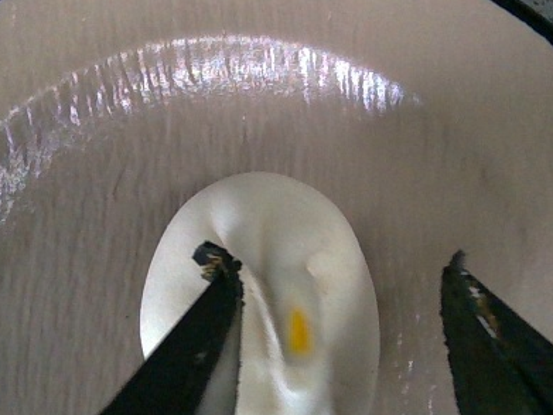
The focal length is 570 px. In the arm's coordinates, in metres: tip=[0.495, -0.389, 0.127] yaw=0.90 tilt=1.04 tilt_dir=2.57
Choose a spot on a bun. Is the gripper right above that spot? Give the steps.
Bun: at (262, 334)
Going straight down, the gripper lands at: (337, 304)
Offset right in the image ≈ -0.015 m
Offset up in the image ≈ -0.007 m
Image right, in the arm's axes = (cos(yaw), sin(yaw)) = (cos(0.90), sin(0.90)) = (0.622, 0.783)
Image up, in the arm's axes = (-sin(yaw), cos(yaw)) = (-0.783, 0.622)
Move = offset right * image right + offset up * image up = -0.015 * (0.622, 0.783) + (-0.007) * (-0.783, 0.622) = (-0.004, -0.016) m
Target = tip + move = (0.495, -0.389) + (-0.004, -0.016) = (0.491, -0.405) m
Length of the move = sqrt((-0.004)^2 + (-0.016)^2) = 0.016 m
Lined up (within 0.02 m)? 0.016 < 0.02, so yes
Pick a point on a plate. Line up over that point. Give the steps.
Plate: at (512, 172)
Going straight down, the gripper lands at: (337, 304)
Offset right in the image ≈ 0.040 m
Offset up in the image ≈ 0.030 m
Image right, in the arm's axes = (cos(yaw), sin(yaw)) = (cos(0.90), sin(0.90)) = (0.622, 0.783)
Image up, in the arm's axes = (-sin(yaw), cos(yaw)) = (-0.783, 0.622)
Move = offset right * image right + offset up * image up = 0.040 * (0.622, 0.783) + 0.030 * (-0.783, 0.622) = (0.001, 0.050) m
Target = tip + move = (0.495, -0.389) + (0.001, 0.050) = (0.496, -0.339) m
Length of the move = sqrt(0.001^2 + 0.050^2) = 0.050 m
Lined up to begin with (within 0.02 m)? 0.050 >= 0.02, so no
